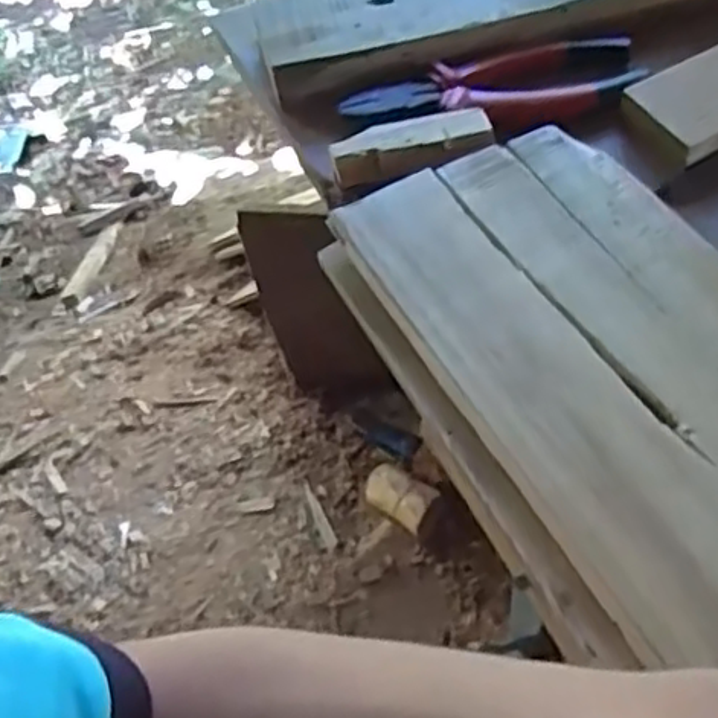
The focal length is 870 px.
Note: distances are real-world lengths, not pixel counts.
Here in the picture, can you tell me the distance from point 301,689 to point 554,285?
0.21m

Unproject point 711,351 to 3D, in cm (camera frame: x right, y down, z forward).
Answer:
(15.7, -0.4, 38.7)

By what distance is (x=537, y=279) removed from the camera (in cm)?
41.1

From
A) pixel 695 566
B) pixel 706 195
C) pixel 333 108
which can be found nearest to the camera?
pixel 695 566

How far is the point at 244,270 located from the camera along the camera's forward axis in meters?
1.60

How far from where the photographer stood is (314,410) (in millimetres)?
1316

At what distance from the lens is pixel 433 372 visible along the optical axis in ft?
1.30

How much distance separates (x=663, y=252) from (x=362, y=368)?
0.89 m

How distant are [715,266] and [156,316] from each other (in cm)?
133.8

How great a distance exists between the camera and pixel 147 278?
1.93 meters

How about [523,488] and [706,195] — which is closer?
[523,488]

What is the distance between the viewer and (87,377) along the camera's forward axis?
153.4 cm

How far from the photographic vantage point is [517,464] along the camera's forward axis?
367mm

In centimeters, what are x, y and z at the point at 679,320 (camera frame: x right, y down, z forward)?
(14.7, -1.8, 39.6)

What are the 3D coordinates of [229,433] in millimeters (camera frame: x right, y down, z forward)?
(-191, 104, 1337)

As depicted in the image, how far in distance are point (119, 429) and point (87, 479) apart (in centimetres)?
9.2

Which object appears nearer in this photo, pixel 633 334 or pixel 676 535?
pixel 676 535

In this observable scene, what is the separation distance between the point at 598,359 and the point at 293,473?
92.0 cm

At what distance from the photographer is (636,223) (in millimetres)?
425

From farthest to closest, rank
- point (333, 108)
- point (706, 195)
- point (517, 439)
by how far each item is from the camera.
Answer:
point (333, 108)
point (706, 195)
point (517, 439)

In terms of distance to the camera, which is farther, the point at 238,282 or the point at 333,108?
the point at 238,282

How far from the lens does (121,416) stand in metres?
1.42

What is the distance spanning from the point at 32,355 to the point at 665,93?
1389 mm
